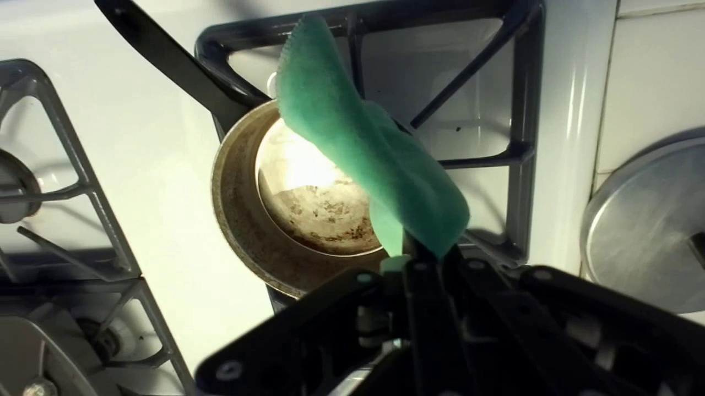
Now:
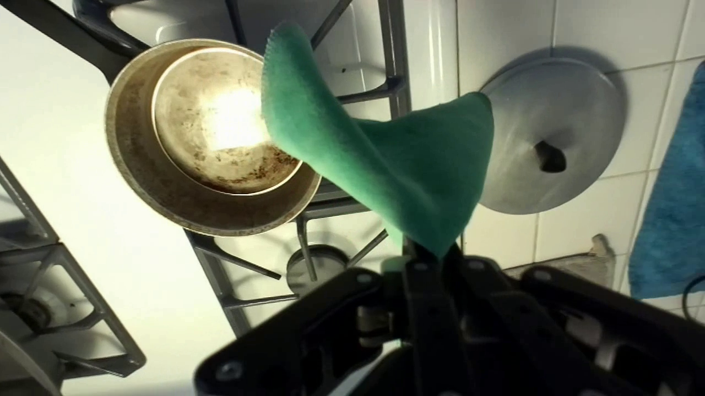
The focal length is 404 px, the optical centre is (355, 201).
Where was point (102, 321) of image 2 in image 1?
[168, 361]
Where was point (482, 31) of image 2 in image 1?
[636, 99]
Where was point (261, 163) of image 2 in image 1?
[360, 223]
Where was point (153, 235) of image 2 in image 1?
[231, 280]
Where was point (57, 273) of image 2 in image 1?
[134, 306]
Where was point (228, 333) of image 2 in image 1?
hidden
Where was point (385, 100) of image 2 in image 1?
[505, 168]
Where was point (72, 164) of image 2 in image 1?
[166, 202]
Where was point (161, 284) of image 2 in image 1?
[230, 330]
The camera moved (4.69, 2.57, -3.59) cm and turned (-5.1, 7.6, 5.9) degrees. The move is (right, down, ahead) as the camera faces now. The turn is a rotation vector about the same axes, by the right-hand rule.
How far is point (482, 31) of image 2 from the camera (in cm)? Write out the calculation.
Match in image 1: (636, 99)
Lens distortion: small
With the camera's turn undone = (636, 99) rotated by (5.1, -7.6, -5.9) degrees = (557, 45)
Shift in x = 557 - 482 = 75 px
Pixels from centre = 557 - 355 = 202 px
Depth = (focal length * move right - pixels from centre * move ahead) / shift = (404 * 4.69 - 202 * (-3.59)) / 75 = (1894.76 - (-725.18)) / 75 = 2619.94 / 75 = 34.9 cm
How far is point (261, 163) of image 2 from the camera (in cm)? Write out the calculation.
Match in image 1: (360, 223)
Lens distortion: small
With the camera's turn undone = (360, 223) rotated by (5.1, -7.6, -5.9) degrees = (307, 189)
Shift in x = 307 - 261 = 46 px
Pixels from centre = 307 - 355 = -48 px
Depth = (focal length * move right - pixels from centre * move ahead) / shift = (404 * 4.69 - (-48) * (-3.59)) / 46 = (1894.76 - 172.32) / 46 = 1722.44 / 46 = 37.4 cm
